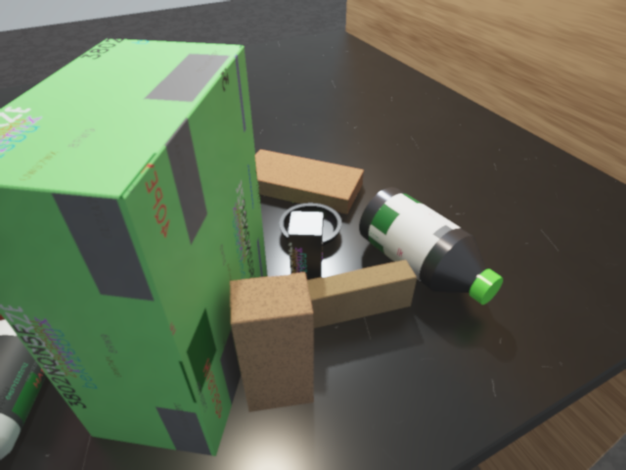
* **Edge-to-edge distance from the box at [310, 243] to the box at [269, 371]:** 0.07 m
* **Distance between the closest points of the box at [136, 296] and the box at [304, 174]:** 0.14 m
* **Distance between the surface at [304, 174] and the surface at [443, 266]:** 0.23 m
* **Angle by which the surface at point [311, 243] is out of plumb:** 0 deg
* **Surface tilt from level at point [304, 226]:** 0 deg
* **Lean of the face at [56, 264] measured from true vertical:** 0 deg
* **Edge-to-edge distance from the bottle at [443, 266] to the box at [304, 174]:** 0.05 m
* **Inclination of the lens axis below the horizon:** 42 deg
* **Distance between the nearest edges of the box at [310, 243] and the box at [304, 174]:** 0.11 m
